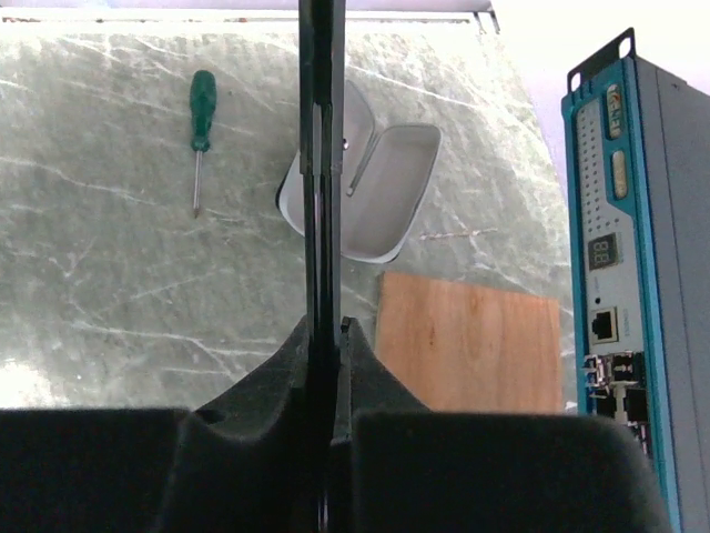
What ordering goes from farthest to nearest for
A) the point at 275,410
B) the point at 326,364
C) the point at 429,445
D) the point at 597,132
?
the point at 597,132
the point at 326,364
the point at 275,410
the point at 429,445

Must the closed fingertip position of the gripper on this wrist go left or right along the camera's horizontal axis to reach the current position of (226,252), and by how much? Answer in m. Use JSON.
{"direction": "left", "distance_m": 0.122}

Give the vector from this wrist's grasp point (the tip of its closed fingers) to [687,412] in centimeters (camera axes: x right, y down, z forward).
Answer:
(14.3, 4.1, 4.6)

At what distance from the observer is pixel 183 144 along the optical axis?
500 mm

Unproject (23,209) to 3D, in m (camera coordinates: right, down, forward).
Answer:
(-0.308, -0.053, 0.439)

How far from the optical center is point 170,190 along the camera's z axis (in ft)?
1.588

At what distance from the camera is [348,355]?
4.17 inches

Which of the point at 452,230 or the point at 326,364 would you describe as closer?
the point at 326,364

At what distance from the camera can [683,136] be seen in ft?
0.795

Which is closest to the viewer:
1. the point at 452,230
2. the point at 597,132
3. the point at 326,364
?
the point at 326,364

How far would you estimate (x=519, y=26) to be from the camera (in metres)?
0.673

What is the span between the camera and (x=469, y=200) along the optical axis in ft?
1.935

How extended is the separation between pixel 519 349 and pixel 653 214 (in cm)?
34.9

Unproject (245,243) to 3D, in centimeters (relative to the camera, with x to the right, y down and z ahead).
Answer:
(-11.3, -2.3, 49.3)

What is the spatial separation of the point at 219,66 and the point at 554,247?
1.503ft

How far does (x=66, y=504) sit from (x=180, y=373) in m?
0.447

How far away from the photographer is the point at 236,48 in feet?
1.797

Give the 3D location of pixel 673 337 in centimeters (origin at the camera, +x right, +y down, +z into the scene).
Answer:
(13.5, 3.0, 20.3)

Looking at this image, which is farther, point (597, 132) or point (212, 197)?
point (212, 197)

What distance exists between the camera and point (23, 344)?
16.21 inches

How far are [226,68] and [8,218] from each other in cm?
27.0

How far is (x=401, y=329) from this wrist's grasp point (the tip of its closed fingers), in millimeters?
367

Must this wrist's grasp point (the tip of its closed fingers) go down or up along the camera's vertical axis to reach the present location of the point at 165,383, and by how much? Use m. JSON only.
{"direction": "down", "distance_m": 0.089}

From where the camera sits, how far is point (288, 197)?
1.536 feet

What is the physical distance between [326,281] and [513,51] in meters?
0.695

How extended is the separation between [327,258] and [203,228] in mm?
417

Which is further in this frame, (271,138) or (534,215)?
(534,215)
